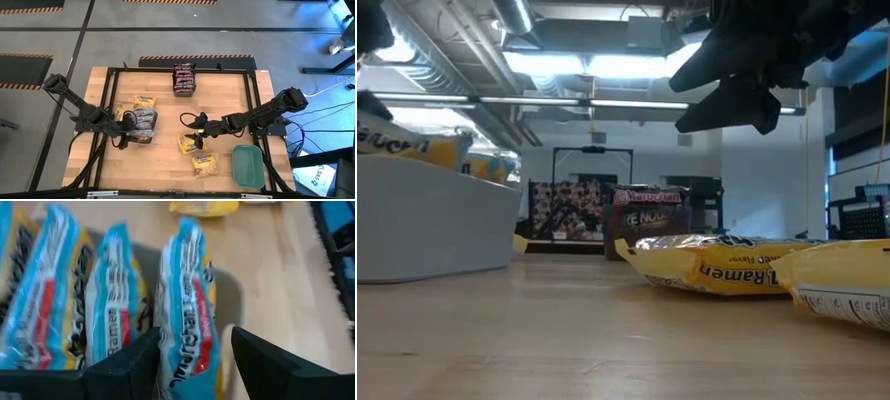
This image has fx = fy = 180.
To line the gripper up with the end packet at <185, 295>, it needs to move 0.006 meters left.
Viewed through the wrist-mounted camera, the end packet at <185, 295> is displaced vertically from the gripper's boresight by 0.026 meters up.
